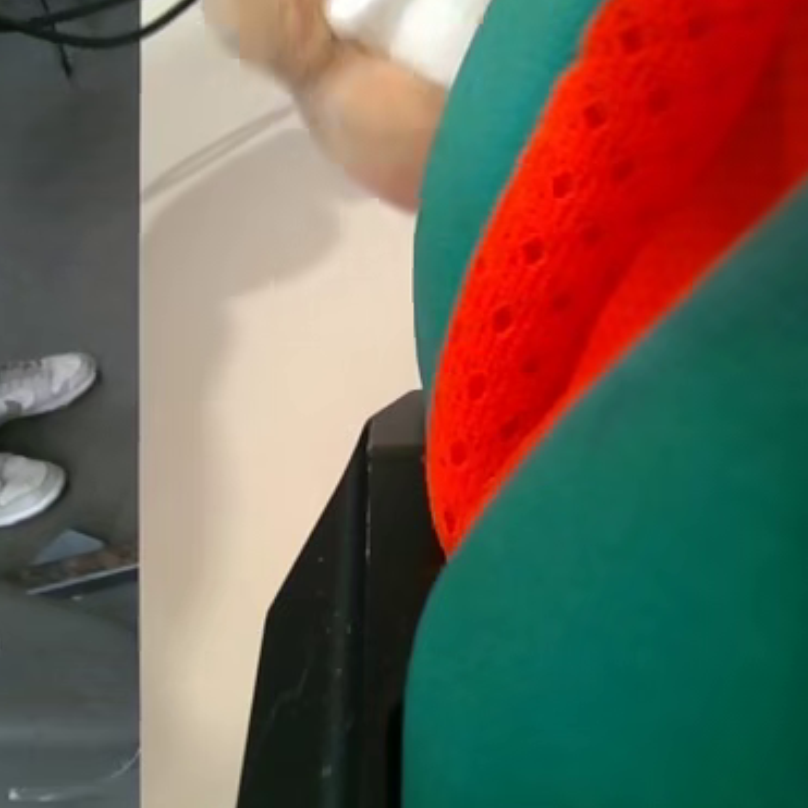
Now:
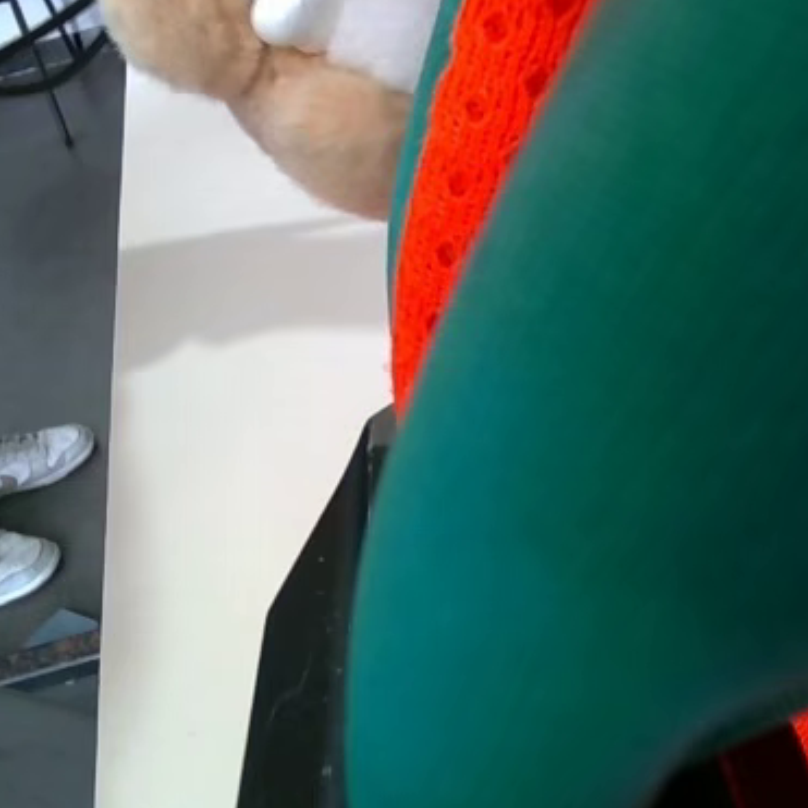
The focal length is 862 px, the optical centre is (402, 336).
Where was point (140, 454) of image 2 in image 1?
[164, 397]
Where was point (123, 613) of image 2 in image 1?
[151, 548]
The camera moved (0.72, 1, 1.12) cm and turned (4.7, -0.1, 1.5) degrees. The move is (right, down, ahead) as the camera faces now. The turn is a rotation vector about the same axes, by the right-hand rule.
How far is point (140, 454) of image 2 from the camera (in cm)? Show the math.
Match in image 1: (164, 397)
Lens distortion: small
Without the rotation = (164, 397) rotated by (-4.7, 0.1, -1.5) degrees = (166, 475)
Disparity in x = 166 − 140 = 26 px
Pixels from centre = 166 − 402 = -236 px
Depth = (focal length × move right − pixels from centre × move ahead) ÷ disparity = (862 × 0.72 − (-236) × 1.12) ÷ 26 = (620.64 − (-264.32)) ÷ 26 = 884.96 ÷ 26 = 34.0 cm
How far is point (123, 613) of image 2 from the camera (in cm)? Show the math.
Match in image 1: (151, 548)
Lens distortion: small
Without the rotation = (151, 548) rotated by (-4.7, 0.1, -1.5) degrees = (153, 631)
Disparity in x = 153 − 123 = 30 px
Pixels from centre = 153 − 402 = -249 px
Depth = (focal length × move right − pixels from centre × move ahead) ÷ disparity = (862 × 0.72 − (-249) × 1.12) ÷ 30 = (620.64 − (-278.88)) ÷ 30 = 899.52 ÷ 30 = 30.0 cm
